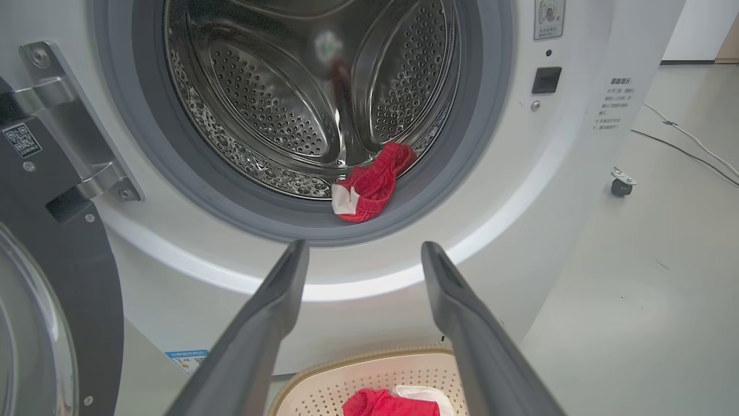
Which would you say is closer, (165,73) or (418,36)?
(165,73)

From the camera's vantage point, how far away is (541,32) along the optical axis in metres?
0.220

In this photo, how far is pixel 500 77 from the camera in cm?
24.1

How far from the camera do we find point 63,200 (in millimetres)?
215

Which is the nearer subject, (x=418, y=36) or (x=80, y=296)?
(x=80, y=296)

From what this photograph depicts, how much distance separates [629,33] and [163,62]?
39.3cm

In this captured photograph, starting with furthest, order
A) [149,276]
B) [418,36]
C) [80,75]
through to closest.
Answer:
[418,36], [149,276], [80,75]

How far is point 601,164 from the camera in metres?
0.280

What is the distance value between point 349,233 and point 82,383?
269 millimetres

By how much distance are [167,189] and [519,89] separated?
0.355 meters

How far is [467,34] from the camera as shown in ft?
0.729

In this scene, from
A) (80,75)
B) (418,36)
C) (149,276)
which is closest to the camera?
(80,75)

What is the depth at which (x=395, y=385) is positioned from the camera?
409 millimetres

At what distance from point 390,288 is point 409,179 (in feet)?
0.481

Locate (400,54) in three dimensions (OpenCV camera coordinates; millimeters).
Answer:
(56, -316, 522)

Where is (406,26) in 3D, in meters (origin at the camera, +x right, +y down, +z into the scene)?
(0.065, -0.351, 0.495)

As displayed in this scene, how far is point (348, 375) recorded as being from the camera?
40.0 cm

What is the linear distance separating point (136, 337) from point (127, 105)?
16.30 inches

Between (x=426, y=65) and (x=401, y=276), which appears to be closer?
(x=401, y=276)

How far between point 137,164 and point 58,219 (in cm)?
8.4

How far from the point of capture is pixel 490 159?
28.8 centimetres

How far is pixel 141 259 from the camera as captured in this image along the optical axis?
32.2 cm

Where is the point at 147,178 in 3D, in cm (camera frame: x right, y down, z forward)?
(-22.4, -4.4, 27.6)
